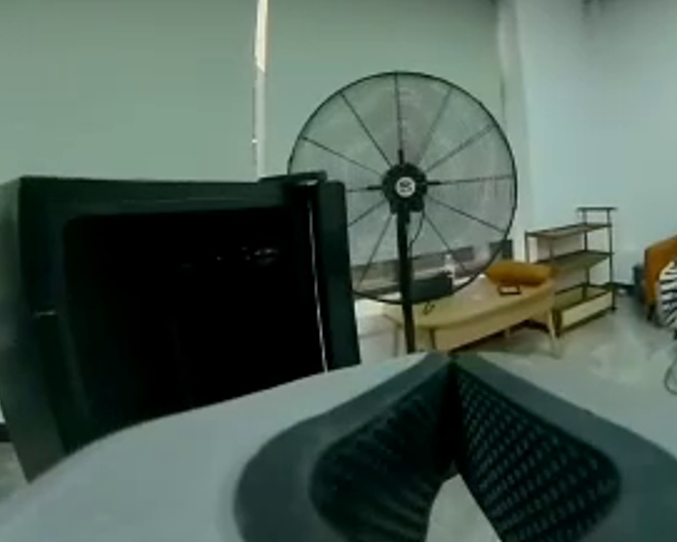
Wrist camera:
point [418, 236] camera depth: 1.360 m
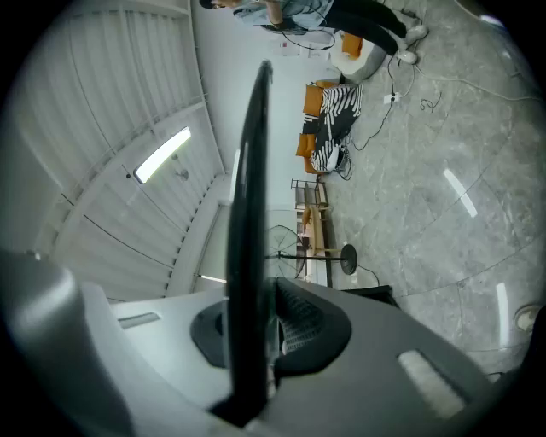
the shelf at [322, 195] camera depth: 2.705 m
